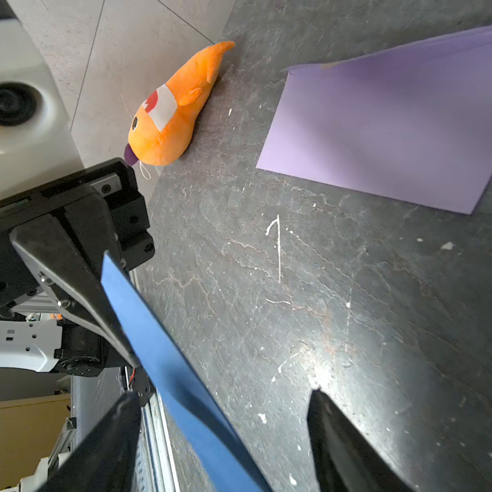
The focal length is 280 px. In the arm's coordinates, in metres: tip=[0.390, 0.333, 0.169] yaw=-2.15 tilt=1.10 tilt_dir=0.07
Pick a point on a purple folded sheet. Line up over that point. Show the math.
Purple folded sheet: at (401, 128)
Going straight down, the gripper lands at: (228, 403)
Offset right in the image ≈ 0.034 m
Offset up in the image ≈ 0.168 m
Image right, in the arm's axes = (cos(yaw), sin(yaw)) = (cos(-2.15), sin(-2.15)) = (-0.547, -0.837)
Image up, in the arm's axes = (-sin(yaw), cos(yaw)) = (0.837, -0.547)
Move = offset right × image right + offset up × image up = 0.034 × (-0.547, -0.837) + 0.168 × (0.837, -0.547) = (0.122, -0.120) m
Target = tip + move = (0.390, 0.333) + (0.122, -0.120) = (0.512, 0.213) m
Distance to move = √(0.122² + (-0.120)²) = 0.171 m
Lined up already (within 0.02 m)? 0.171 ≥ 0.02, so no
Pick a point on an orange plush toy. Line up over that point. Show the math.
Orange plush toy: at (176, 110)
Going straight down, the gripper lands at: (228, 403)
Offset right in the image ≈ -0.244 m
Offset up in the image ≈ 0.351 m
Image right, in the arm's axes = (cos(yaw), sin(yaw)) = (cos(-2.15), sin(-2.15)) = (-0.547, -0.837)
Image up, in the arm's axes = (-sin(yaw), cos(yaw)) = (0.837, -0.547)
Move = offset right × image right + offset up × image up = -0.244 × (-0.547, -0.837) + 0.351 × (0.837, -0.547) = (0.427, 0.012) m
Target = tip + move = (0.390, 0.333) + (0.427, 0.012) = (0.817, 0.345) m
Distance to move = √(0.427² + 0.012²) = 0.427 m
Lined up already (within 0.02 m)? 0.427 ≥ 0.02, so no
